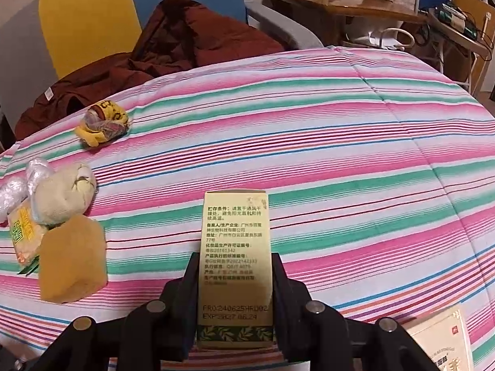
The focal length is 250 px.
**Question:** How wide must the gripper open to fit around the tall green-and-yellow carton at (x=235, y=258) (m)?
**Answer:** 0.03 m.

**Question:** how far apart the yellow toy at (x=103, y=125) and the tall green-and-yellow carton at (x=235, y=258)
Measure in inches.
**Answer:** 10 in.

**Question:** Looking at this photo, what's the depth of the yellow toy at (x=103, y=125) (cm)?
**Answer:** 26 cm.

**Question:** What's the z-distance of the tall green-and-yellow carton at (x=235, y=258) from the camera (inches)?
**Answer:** 4 in.

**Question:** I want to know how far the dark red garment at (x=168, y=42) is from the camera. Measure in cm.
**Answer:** 64 cm.

